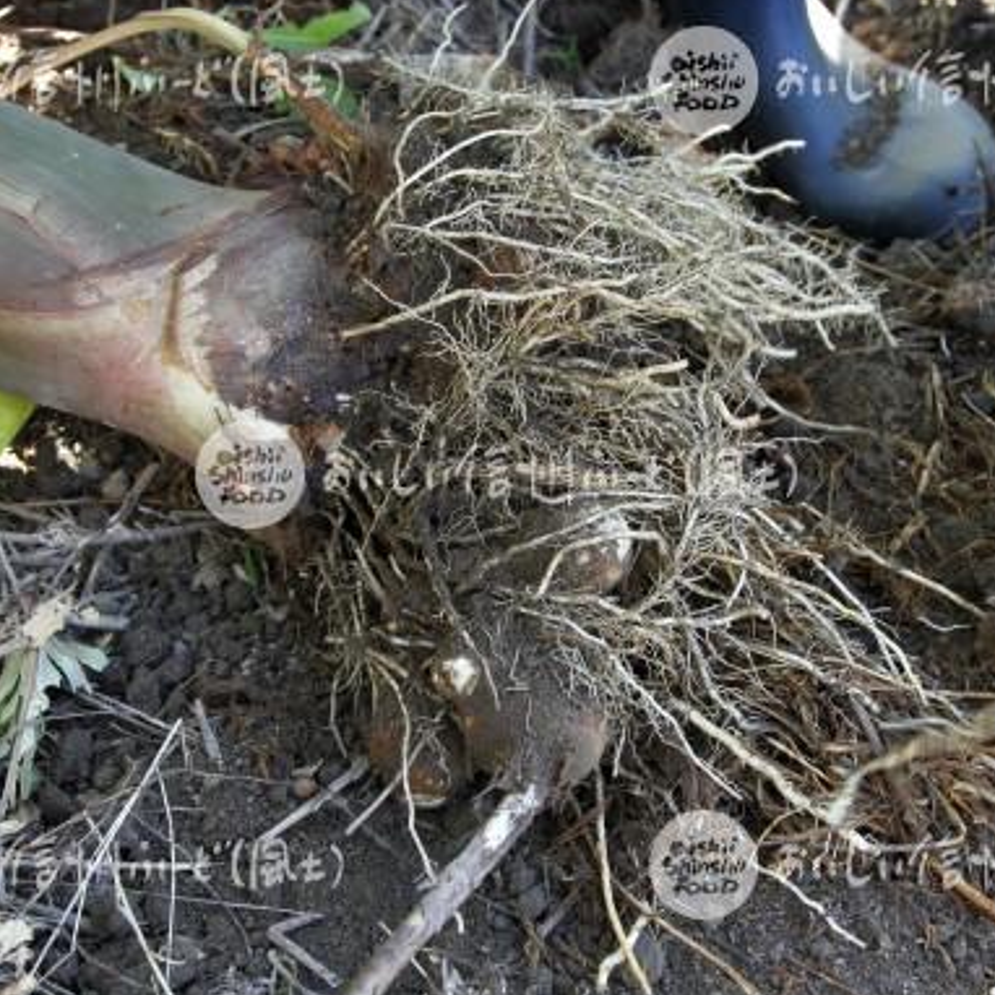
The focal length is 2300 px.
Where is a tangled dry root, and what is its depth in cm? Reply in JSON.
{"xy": [597, 433], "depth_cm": 89.4}
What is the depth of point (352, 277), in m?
0.897
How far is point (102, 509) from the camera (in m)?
0.944
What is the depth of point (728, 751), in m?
0.878
